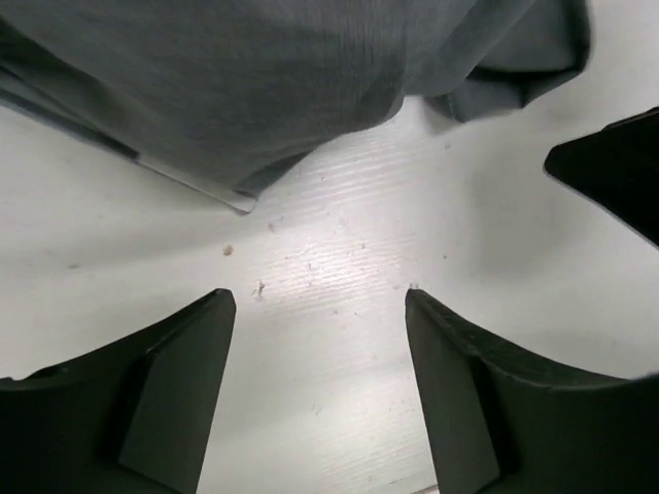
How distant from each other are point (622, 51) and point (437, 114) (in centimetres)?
11.0

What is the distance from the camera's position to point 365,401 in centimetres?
24.5

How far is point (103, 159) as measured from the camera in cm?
16.8

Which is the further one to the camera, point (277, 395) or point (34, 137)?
point (277, 395)

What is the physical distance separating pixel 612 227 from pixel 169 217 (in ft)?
0.855

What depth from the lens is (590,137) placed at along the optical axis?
153 mm

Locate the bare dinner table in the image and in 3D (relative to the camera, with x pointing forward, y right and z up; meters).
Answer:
(494, 226), at (0.228, 0.092, 0.015)

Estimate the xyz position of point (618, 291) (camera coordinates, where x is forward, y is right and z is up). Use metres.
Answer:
(0.273, 0.196, -0.027)

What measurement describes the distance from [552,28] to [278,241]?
0.171m

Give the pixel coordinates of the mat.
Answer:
(257, 82)

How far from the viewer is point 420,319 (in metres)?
0.125

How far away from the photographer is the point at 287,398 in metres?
0.229

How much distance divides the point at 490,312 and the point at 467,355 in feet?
0.587

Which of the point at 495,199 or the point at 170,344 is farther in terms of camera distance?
the point at 495,199

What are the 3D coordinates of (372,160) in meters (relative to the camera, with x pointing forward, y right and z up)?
(0.198, 0.020, 0.046)

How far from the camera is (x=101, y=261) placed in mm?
181

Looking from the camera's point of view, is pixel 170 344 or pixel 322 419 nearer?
pixel 170 344

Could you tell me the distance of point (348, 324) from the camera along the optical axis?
22.4cm

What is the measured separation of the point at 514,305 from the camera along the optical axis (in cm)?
25.1
